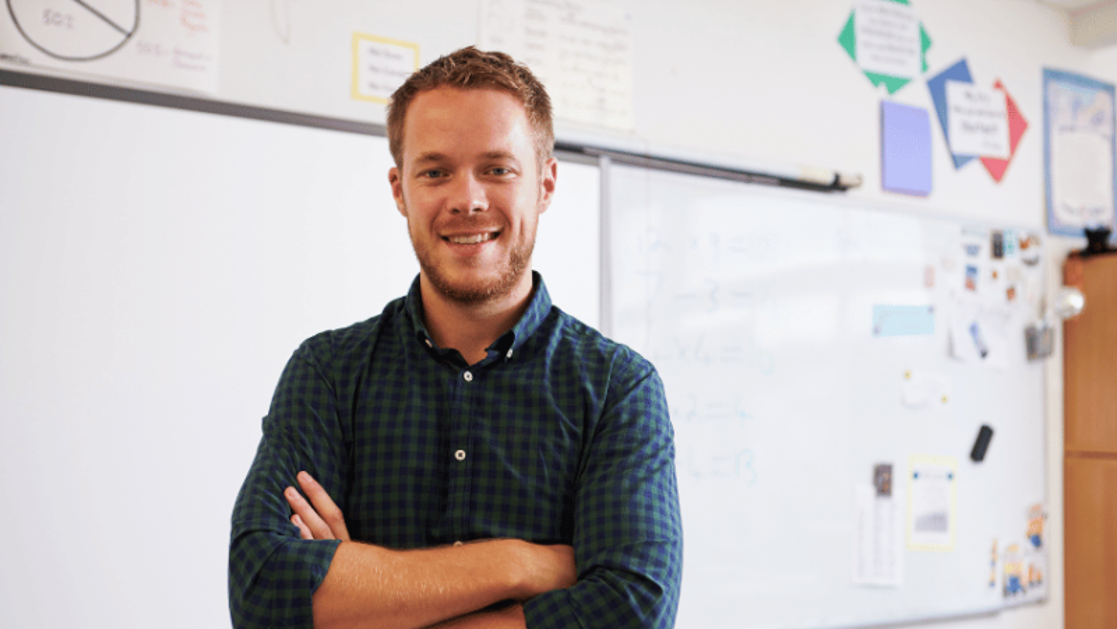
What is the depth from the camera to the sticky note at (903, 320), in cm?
255.7
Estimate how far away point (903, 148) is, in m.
2.648
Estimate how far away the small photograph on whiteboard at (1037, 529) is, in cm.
278.9
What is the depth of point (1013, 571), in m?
2.711
